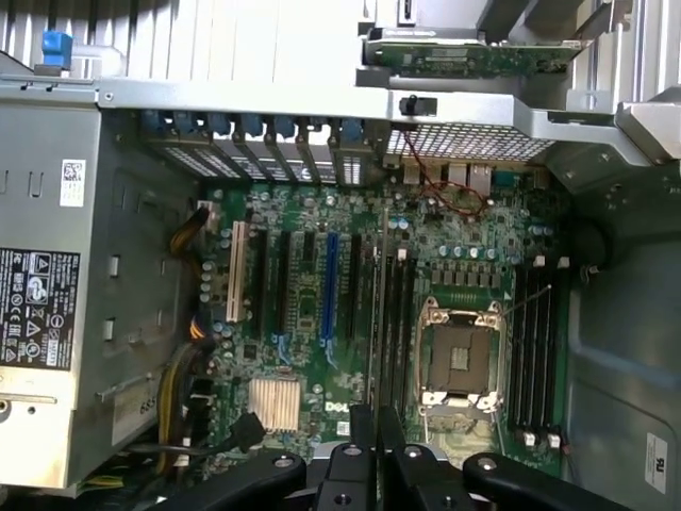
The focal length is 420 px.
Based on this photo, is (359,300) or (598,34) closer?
(598,34)

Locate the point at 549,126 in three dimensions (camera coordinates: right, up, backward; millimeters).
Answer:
(118, 75, -233)

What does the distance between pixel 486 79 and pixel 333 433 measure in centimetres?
34.2

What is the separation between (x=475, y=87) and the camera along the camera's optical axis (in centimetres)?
38.4

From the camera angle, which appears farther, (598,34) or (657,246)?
(598,34)

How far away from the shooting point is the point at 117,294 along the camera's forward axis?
258 millimetres

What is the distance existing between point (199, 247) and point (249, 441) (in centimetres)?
16.9

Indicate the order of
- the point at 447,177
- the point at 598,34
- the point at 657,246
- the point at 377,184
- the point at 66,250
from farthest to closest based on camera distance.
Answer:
the point at 377,184 → the point at 447,177 → the point at 598,34 → the point at 657,246 → the point at 66,250

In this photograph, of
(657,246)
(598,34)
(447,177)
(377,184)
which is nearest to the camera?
(657,246)

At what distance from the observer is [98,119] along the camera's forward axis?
229 mm

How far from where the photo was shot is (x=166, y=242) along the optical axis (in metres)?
0.32

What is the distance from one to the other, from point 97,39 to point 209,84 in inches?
10.73

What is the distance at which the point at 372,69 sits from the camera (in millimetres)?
352

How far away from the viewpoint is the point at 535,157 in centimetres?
31.8

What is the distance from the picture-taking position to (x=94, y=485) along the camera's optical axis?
0.977 feet

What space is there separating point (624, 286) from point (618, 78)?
220 mm

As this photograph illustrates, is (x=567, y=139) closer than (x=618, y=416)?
Yes

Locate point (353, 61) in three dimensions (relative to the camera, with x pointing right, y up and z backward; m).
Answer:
(0.013, 0.188, -0.393)

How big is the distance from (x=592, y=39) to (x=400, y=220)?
0.615 feet

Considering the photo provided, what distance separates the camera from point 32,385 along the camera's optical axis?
0.23 metres

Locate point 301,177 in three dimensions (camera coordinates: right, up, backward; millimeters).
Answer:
(-32, 70, -353)

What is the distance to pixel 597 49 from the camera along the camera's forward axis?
38.9cm
